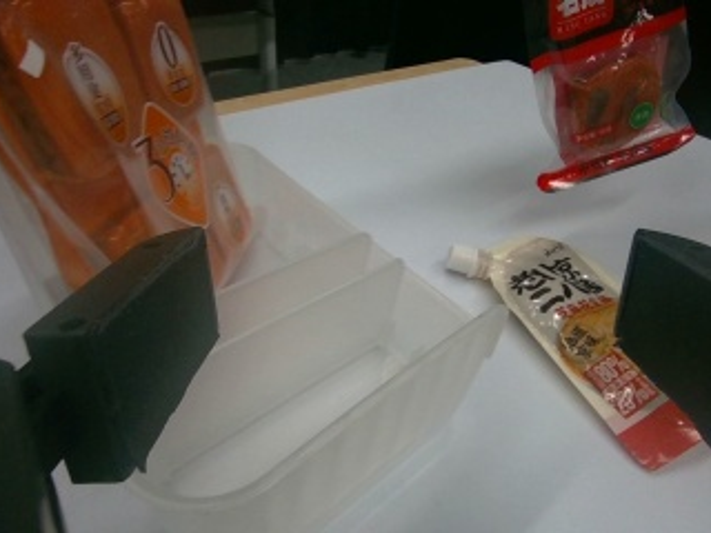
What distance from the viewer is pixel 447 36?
1.490 m

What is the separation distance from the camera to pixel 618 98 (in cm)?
28.8

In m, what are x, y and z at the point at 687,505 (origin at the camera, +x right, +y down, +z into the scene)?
(0.149, 0.107, 0.204)

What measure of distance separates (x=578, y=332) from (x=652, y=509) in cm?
9.2

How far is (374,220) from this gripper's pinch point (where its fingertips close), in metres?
0.250

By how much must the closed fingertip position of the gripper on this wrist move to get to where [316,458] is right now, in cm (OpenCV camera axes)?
(-2.2, 5.4, 1.7)

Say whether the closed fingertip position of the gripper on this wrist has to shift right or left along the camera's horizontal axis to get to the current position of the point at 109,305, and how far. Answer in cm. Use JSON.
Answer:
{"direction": "left", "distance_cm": 4.5}

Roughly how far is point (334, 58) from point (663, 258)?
9.182 ft

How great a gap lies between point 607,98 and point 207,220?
0.808 feet

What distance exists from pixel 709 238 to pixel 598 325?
0.627 ft

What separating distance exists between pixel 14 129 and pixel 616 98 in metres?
0.304

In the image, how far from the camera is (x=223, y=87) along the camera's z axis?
2073 mm

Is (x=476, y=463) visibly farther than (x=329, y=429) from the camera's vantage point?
Yes

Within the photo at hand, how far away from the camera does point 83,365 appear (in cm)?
6.3

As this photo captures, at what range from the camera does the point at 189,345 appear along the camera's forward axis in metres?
0.086

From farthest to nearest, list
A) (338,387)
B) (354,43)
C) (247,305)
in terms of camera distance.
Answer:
1. (354,43)
2. (338,387)
3. (247,305)

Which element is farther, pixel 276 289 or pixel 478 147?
pixel 478 147

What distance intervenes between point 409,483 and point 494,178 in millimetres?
290

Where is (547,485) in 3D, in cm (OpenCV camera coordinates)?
(8.6, 9.8, 20.9)

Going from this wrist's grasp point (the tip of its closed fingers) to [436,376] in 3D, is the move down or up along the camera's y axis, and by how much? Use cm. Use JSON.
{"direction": "down", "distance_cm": 4.1}

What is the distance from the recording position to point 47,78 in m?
0.155

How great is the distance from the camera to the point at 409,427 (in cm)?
17.4

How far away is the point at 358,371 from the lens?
249 millimetres

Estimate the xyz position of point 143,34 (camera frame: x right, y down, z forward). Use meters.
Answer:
(-0.092, -0.101, 0.214)

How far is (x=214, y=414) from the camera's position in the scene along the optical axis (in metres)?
0.201

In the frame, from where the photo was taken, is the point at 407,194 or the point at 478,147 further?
the point at 478,147

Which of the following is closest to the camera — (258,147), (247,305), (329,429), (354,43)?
(329,429)
